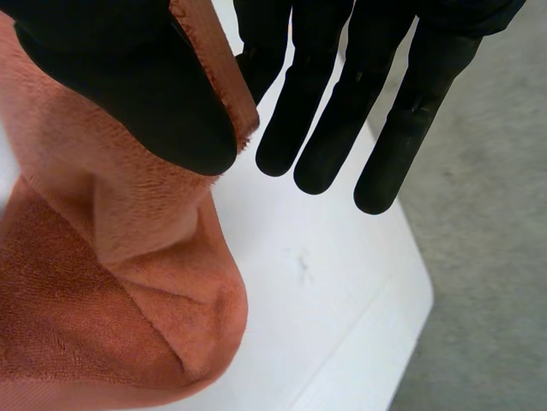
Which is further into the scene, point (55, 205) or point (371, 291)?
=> point (371, 291)
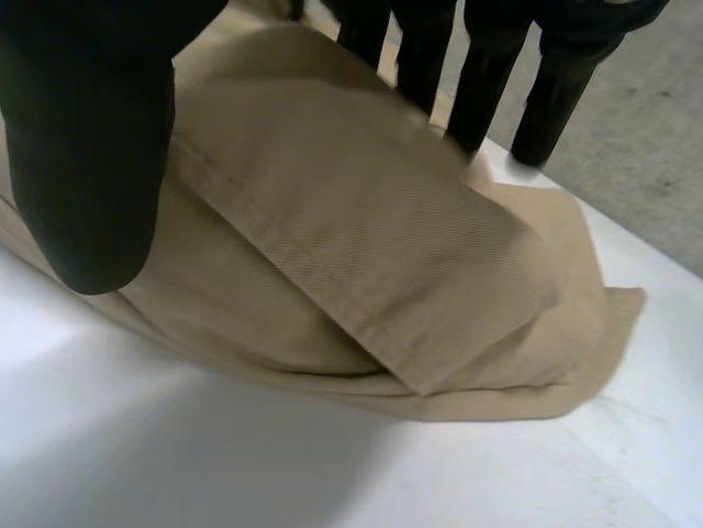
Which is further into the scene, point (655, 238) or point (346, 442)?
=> point (655, 238)
